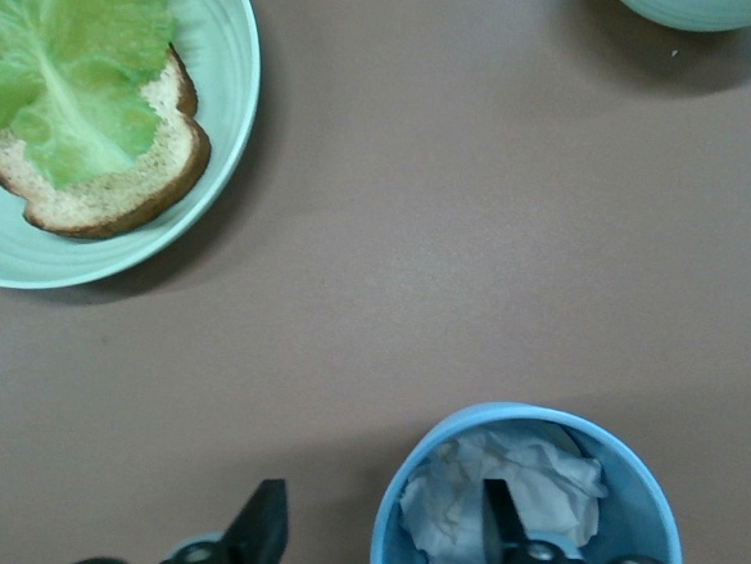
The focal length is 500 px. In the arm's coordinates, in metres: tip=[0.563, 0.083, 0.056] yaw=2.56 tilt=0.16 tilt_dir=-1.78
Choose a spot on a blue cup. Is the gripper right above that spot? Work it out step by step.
Blue cup: at (637, 526)
Where the gripper would land: (383, 502)
Gap right in the picture: about 0.078 m
Gap up in the picture: about -0.004 m
Picture right, in the arm's axes = (cos(yaw), sin(yaw)) = (cos(2.56), sin(2.56)) = (-0.836, 0.549)
Picture up, in the arm's axes = (-sin(yaw), cos(yaw)) = (-0.549, -0.836)
Move = gap right * picture right + gap up * picture up = 0.078 * (-0.836, 0.549) + (-0.004) * (-0.549, -0.836) = (-0.063, 0.046) m
New position = tip + move = (0.563, 0.083) + (-0.063, 0.046) = (0.500, 0.129) m
Length of the move = sqrt((-0.063)^2 + 0.046^2) = 0.078 m
Lined up (within 0.02 m)? 0.078 >= 0.02, so no
